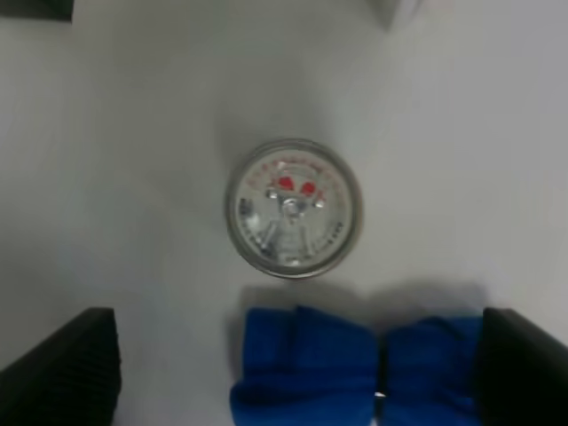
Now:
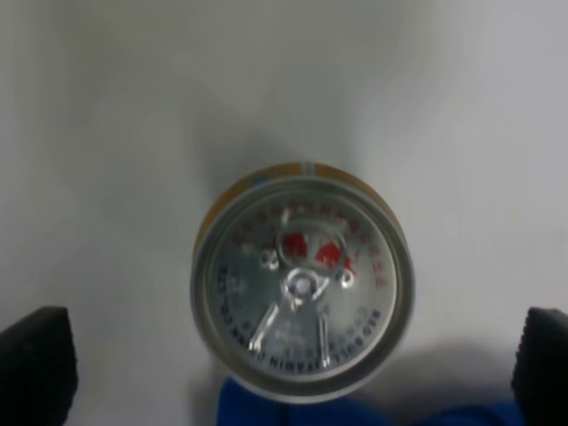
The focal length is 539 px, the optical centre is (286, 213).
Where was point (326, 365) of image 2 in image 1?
[310, 256]
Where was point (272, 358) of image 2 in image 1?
[276, 253]
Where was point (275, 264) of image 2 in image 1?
[275, 195]
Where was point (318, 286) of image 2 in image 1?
[302, 208]
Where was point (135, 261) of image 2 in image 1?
[184, 227]
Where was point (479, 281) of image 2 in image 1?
[431, 234]
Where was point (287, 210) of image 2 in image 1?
[280, 162]
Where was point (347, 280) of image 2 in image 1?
[320, 204]
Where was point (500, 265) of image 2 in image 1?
[445, 221]
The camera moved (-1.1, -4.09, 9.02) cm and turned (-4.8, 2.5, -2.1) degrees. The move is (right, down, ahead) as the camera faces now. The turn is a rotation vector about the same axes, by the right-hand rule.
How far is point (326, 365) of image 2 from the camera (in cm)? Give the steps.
Same point in image 1: (310, 256)
Lens distortion: small
Corrected for the turn = (310, 256) rotated by (4.8, -2.5, 2.1) degrees = (286, 211)
Shift in y = 211 − 365 = -154 px
Pixels from centre = 211 − 213 = -2 px
Depth = (focal length × move down − pixels from centre × move ahead) / shift = (539 × (-4.09) − (-2) × 9.02) / (-154) = (-2204.51 − (-18.04)) / (-154) = -2186.47 / (-154) = 14.2 cm
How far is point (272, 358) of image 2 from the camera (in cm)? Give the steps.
Same point in image 1: (276, 253)
Lens distortion: small
Corrected for the turn = (276, 253) rotated by (4.8, -2.5, 2.1) degrees = (252, 207)
Shift in y = 207 − 358 = -151 px
Pixels from centre = 207 − 213 = -6 px
Depth = (focal length × move down − pixels from centre × move ahead) / shift = (539 × (-4.09) − (-6) × 9.02) / (-151) = (-2204.51 − (-54.12)) / (-151) = -2150.39 / (-151) = 14.2 cm
